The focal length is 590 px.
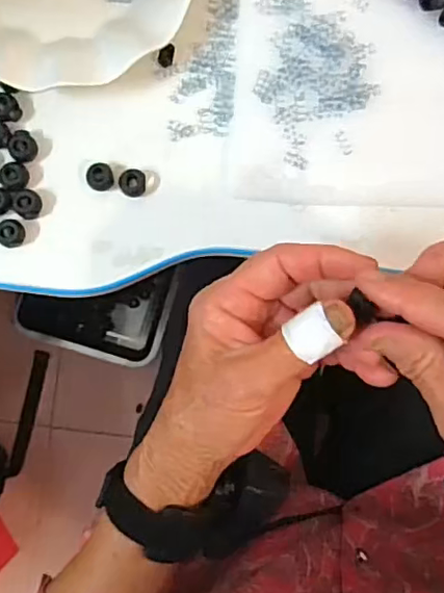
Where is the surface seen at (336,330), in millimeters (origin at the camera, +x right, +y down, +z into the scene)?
(52, 15, 266)

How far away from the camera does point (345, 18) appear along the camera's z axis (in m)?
0.387

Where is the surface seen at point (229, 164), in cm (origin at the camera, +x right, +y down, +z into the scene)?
(0.5, -8.6, 38.9)

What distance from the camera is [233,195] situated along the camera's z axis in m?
0.390

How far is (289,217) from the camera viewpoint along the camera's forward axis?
1.283ft

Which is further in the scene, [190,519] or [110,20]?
[110,20]

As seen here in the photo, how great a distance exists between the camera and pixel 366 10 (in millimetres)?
388

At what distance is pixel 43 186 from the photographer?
0.386 metres

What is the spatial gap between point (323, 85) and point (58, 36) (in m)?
0.173

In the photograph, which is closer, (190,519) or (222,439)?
(222,439)

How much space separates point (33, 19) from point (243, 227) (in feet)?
0.624

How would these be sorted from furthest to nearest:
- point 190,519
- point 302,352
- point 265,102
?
point 265,102
point 190,519
point 302,352

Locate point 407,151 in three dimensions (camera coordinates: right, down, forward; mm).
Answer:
(121, -95, 387)

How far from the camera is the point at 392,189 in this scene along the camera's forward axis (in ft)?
1.278

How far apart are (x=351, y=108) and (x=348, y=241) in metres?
0.086

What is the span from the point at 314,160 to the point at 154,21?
13.5cm

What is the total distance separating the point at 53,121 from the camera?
0.391m

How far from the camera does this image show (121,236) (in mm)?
388

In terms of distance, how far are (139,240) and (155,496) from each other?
0.533 ft

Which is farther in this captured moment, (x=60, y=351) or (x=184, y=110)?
(x=60, y=351)

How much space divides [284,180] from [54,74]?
0.158 metres

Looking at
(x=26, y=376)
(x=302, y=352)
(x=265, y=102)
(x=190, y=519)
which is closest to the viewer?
(x=302, y=352)

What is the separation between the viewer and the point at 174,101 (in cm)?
39.4
